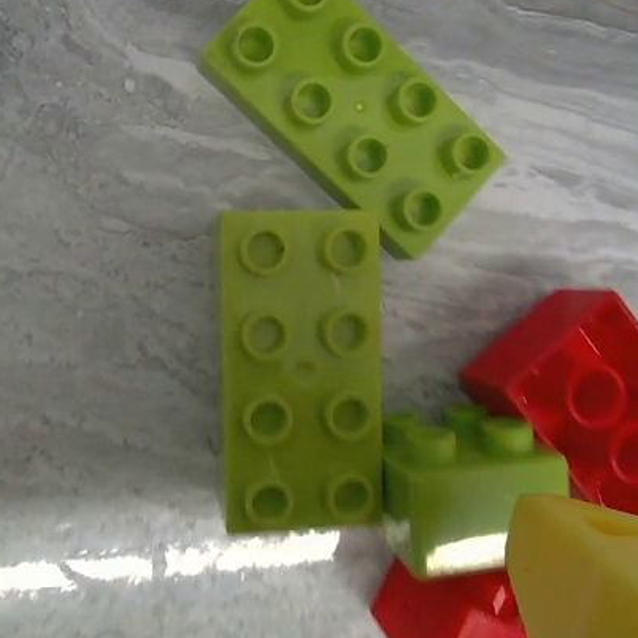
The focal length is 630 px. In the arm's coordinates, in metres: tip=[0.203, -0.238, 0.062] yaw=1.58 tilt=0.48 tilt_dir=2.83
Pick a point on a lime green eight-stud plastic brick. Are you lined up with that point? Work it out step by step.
Lime green eight-stud plastic brick: pixel (299, 368)
Going straight down, the gripper lands at: (217, 479)
Error right in the picture ≈ 0.016 m
Error up in the picture ≈ 0.021 m
Picture right, in the arm's axes = (cos(yaw), sin(yaw)) = (cos(1.58), sin(1.58)) = (-0.009, 1.000)
Picture up, in the arm's axes = (-sin(yaw), cos(yaw)) = (-1.000, -0.009)
Move = error right * picture right + error up * picture up = 0.016 * (-0.009, 1.000) + 0.021 * (-1.000, -0.009) = (-0.021, 0.016) m
Goal = tip + move = (0.203, -0.238) + (-0.021, 0.016) = (0.182, -0.222) m
Distance to move = sqrt((-0.021)^2 + 0.016^2) = 0.026 m
Lined up (within 0.02 m)? 0.026 >= 0.02, so no
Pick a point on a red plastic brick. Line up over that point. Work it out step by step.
Red plastic brick: pixel (600, 408)
Going straight down, the gripper lands at: (217, 479)
Error right in the picture ≈ 0.081 m
Error up in the picture ≈ 0.011 m
Picture right, in the arm's axes = (cos(yaw), sin(yaw)) = (cos(1.58), sin(1.58)) = (-0.009, 1.000)
Picture up, in the arm's axes = (-sin(yaw), cos(yaw)) = (-1.000, -0.009)
Move = error right * picture right + error up * picture up = 0.081 * (-0.009, 1.000) + 0.011 * (-1.000, -0.009) = (-0.012, 0.081) m
Goal = tip + move = (0.203, -0.238) + (-0.012, 0.081) = (0.191, -0.157) m
Distance to move = sqrt((-0.012)^2 + 0.081^2) = 0.082 m
Already lined up (within 0.02 m)? 0.082 >= 0.02, so no
